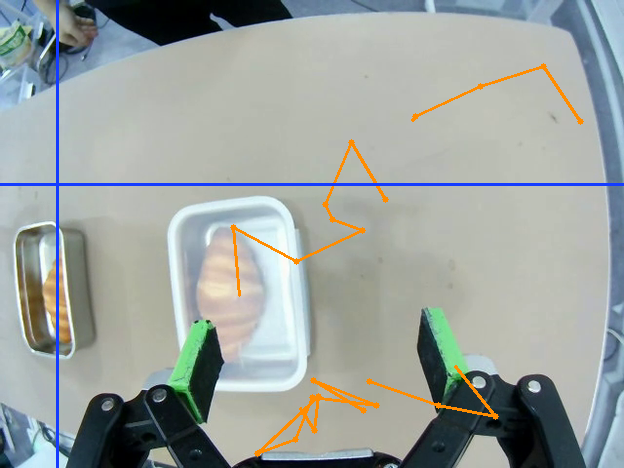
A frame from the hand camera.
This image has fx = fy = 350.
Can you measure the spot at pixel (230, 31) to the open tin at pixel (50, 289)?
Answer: 42.3 centimeters
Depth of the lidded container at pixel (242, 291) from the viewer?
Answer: 36.3 centimeters
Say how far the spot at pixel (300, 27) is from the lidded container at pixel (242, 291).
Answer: 32.4 centimeters
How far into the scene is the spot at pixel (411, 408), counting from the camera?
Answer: 36.9 centimeters
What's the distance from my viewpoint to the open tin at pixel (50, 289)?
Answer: 38.8 centimeters
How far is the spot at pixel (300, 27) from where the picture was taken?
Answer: 38.5 centimeters
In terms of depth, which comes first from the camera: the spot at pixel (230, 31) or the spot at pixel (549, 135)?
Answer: the spot at pixel (549, 135)
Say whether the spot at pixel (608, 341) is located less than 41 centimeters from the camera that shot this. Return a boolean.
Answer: false
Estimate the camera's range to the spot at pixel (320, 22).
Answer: 38.2 centimeters
